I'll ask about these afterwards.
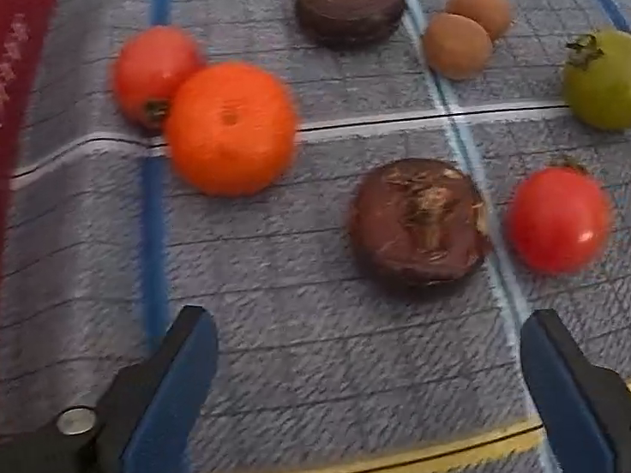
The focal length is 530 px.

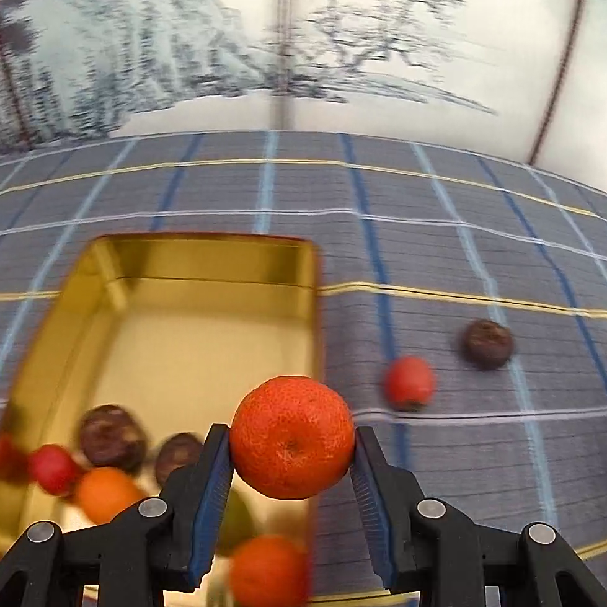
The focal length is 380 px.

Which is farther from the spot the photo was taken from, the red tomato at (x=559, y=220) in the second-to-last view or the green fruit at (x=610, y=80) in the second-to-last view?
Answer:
the green fruit
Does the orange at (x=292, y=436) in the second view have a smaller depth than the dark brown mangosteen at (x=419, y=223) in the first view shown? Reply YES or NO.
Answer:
YES
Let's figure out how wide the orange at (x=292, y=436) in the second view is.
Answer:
3.7 cm
